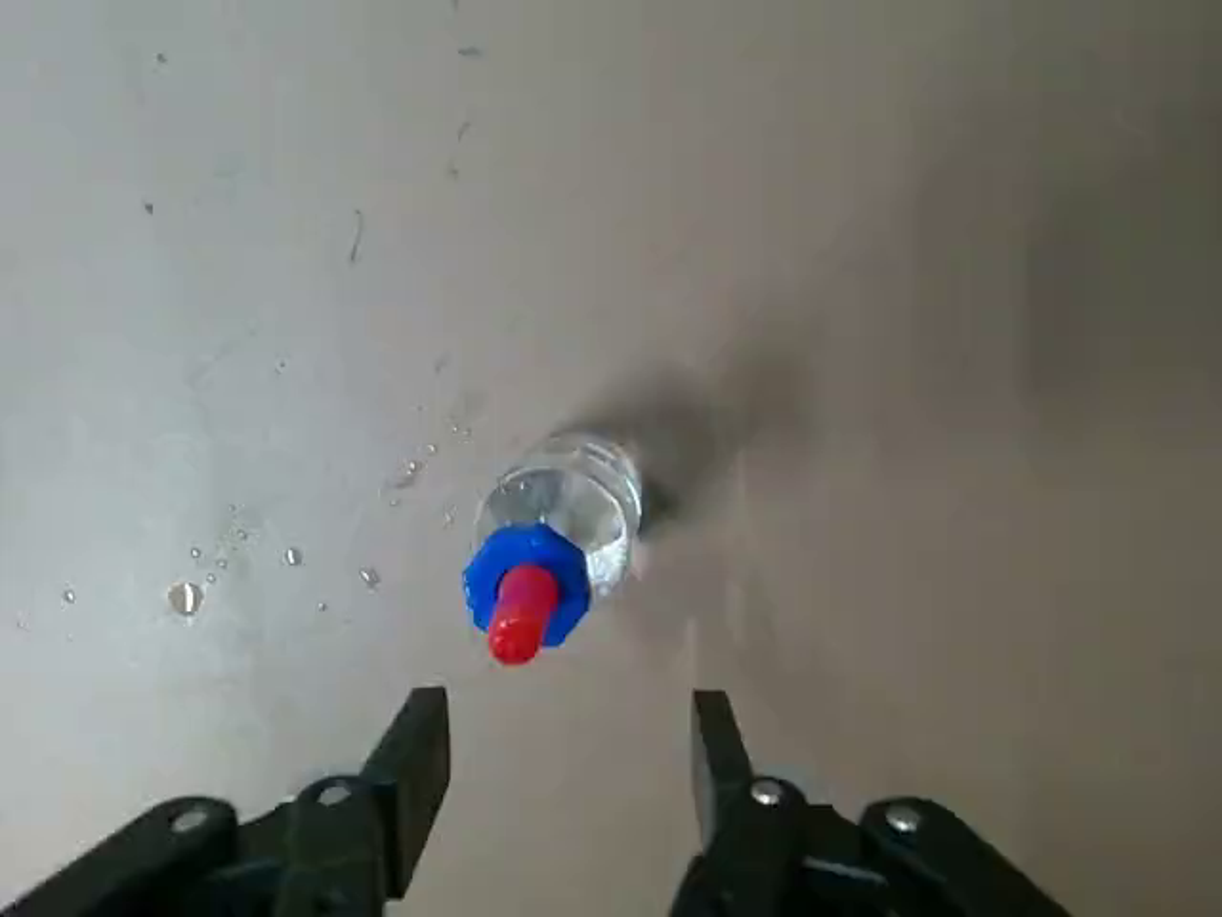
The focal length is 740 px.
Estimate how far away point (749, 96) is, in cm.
27.1
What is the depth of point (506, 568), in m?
0.205
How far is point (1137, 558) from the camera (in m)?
0.300
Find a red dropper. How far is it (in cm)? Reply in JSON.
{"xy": [527, 593], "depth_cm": 19.1}
